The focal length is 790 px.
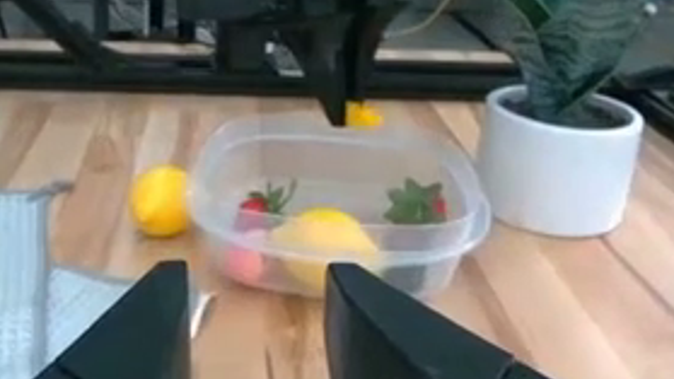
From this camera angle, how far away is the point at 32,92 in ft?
2.322

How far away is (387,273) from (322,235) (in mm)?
40

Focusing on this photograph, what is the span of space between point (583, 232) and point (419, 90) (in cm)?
27.7

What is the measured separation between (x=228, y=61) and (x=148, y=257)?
326 millimetres

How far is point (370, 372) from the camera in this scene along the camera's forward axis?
9.1 centimetres

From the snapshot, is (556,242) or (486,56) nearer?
(556,242)

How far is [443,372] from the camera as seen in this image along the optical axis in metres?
0.077

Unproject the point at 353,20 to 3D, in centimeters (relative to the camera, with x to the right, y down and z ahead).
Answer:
(0.8, -9.6, 45.3)

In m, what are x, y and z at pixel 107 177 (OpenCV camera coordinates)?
(-0.167, -0.009, 0.552)

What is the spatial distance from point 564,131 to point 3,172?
1.248ft

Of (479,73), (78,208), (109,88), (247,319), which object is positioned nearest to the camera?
(247,319)

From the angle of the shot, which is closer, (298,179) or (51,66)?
(298,179)

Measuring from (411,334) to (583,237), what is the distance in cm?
47.1

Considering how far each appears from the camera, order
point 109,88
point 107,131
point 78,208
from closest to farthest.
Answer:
point 78,208
point 107,131
point 109,88

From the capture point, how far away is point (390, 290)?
98 millimetres

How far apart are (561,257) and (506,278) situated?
0.161 feet

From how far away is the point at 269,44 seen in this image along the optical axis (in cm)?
75.1

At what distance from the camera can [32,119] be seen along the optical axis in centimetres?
64.8

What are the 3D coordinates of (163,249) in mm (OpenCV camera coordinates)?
(-105, 36, 465)

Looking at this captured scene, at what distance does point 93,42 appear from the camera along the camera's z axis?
72.3cm

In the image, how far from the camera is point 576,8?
472mm

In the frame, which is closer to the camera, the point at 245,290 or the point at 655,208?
the point at 245,290

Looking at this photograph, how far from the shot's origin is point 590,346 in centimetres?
42.1
